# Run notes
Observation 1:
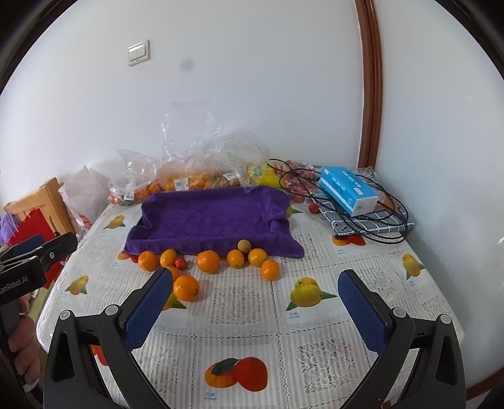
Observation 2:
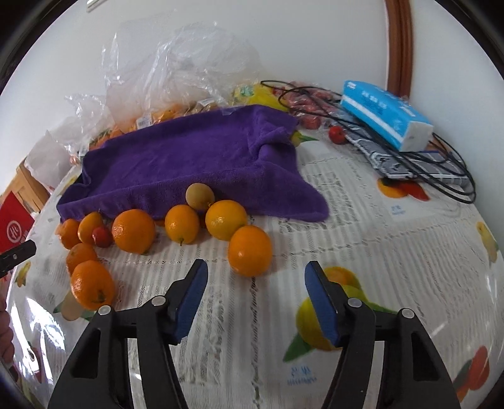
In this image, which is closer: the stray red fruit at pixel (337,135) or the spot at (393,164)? the spot at (393,164)
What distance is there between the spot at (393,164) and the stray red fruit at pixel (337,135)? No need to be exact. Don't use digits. ten centimetres
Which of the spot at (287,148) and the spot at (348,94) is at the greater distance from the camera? the spot at (348,94)
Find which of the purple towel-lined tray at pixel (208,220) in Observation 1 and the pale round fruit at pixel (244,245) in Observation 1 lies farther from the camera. the purple towel-lined tray
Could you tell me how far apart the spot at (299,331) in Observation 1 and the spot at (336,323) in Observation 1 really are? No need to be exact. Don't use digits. six centimetres
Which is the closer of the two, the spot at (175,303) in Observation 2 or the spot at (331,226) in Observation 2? the spot at (175,303) in Observation 2
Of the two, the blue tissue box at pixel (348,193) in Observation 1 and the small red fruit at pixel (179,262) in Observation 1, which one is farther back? the blue tissue box
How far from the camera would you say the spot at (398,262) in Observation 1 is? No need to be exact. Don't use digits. thirty-one centimetres
